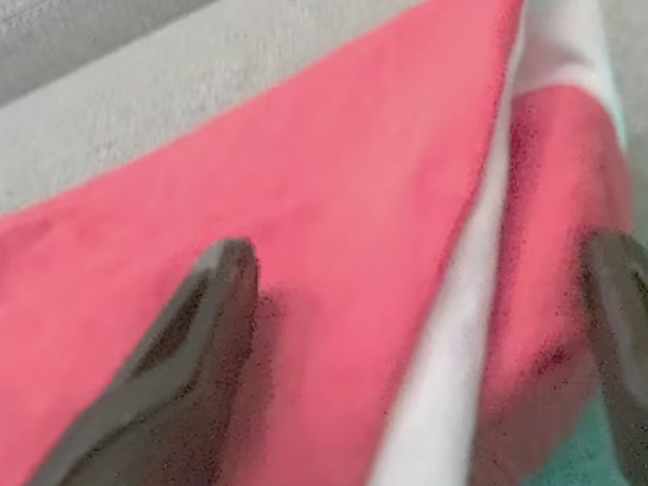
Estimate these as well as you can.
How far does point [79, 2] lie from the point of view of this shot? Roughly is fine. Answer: 18 inches
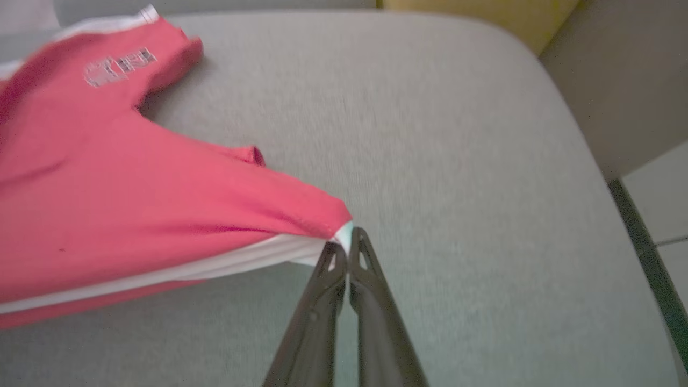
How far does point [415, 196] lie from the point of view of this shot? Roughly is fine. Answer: 8 inches
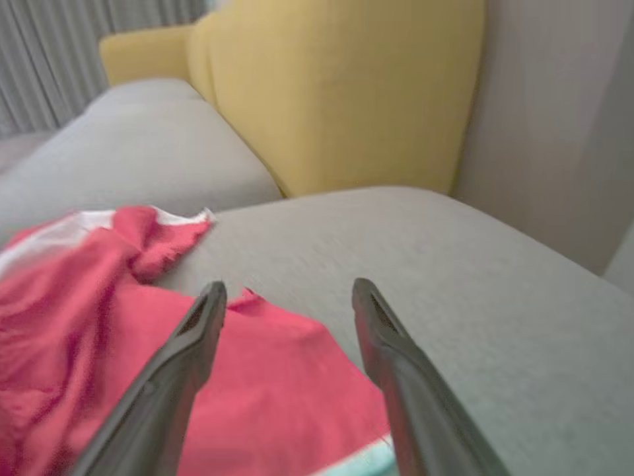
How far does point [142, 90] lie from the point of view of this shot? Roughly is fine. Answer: 68 inches
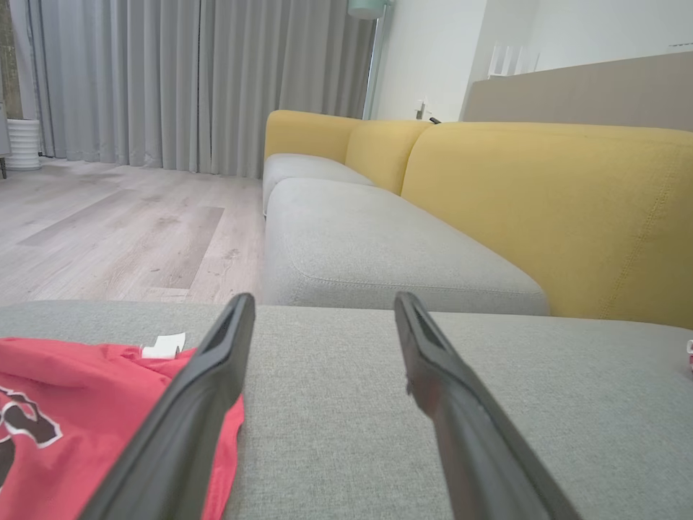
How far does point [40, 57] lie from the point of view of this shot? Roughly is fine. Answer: 110 inches
